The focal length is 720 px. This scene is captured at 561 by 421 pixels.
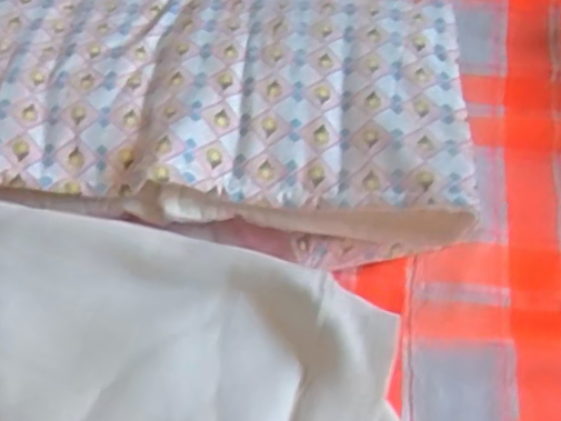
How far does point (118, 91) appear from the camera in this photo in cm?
51.5

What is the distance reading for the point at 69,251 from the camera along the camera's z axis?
438mm

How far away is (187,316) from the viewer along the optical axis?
0.43m

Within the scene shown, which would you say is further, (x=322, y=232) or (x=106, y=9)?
(x=106, y=9)

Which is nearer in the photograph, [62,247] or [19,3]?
[62,247]

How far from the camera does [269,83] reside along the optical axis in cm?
51.4

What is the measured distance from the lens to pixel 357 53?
1.753 ft

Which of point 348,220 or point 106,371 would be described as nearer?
point 106,371

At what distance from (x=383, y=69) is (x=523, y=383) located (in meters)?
0.24

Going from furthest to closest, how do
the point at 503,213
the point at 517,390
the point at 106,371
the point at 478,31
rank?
the point at 478,31 → the point at 503,213 → the point at 517,390 → the point at 106,371

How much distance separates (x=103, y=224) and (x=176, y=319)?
7.7cm

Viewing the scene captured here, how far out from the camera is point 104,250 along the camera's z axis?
1.445 feet

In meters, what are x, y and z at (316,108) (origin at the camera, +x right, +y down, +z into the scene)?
(0.025, -0.073, 0.508)

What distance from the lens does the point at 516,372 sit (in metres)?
0.49

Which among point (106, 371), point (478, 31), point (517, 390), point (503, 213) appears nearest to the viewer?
point (106, 371)

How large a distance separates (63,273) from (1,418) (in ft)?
0.28

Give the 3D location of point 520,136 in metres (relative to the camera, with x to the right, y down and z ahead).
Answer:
(0.195, -0.061, 0.589)

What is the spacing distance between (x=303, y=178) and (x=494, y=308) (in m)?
0.16

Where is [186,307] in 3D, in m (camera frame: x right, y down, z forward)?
(-0.056, 0.057, 0.430)

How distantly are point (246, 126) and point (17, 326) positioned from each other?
198 mm

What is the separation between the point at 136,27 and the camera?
0.57 m

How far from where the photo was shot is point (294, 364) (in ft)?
1.37

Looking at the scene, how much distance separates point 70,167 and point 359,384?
0.788 ft
